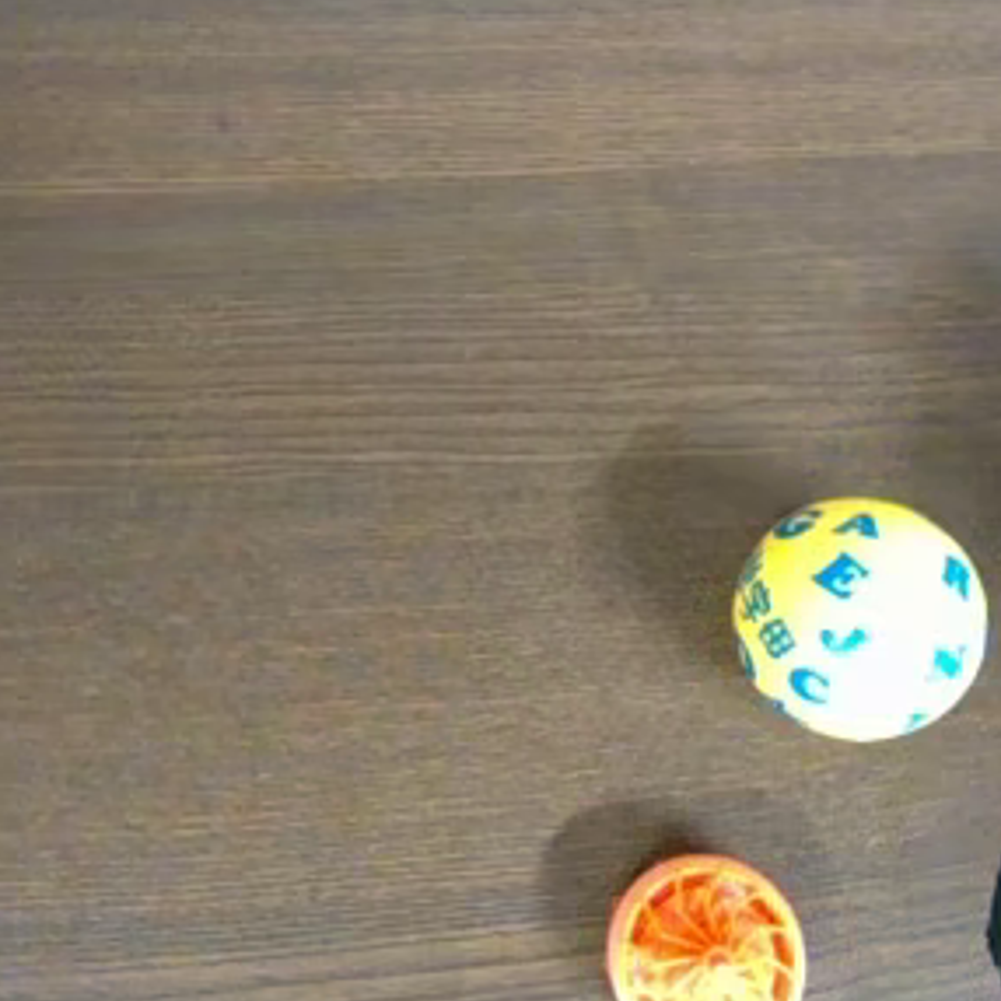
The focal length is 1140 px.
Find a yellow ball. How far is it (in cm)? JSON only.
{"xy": [859, 610], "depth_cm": 28.9}
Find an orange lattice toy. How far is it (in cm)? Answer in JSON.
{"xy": [701, 943], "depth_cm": 29.9}
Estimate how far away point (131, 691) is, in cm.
34.6
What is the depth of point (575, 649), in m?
0.35
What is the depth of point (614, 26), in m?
0.41
